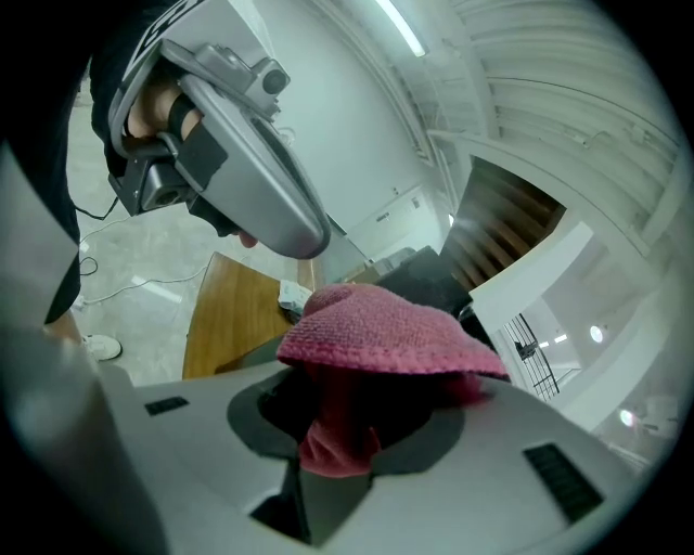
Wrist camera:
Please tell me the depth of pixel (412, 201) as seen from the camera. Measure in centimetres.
About 342.1 cm from the camera.
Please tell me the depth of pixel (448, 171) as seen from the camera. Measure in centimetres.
About 220.9 cm from the camera.
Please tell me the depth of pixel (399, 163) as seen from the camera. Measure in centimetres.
About 273.5 cm from the camera.
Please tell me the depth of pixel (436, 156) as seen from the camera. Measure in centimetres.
About 214.5 cm from the camera.
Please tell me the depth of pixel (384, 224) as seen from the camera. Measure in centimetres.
About 381.0 cm from the camera.
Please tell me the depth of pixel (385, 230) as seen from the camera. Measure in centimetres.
About 394.3 cm from the camera.
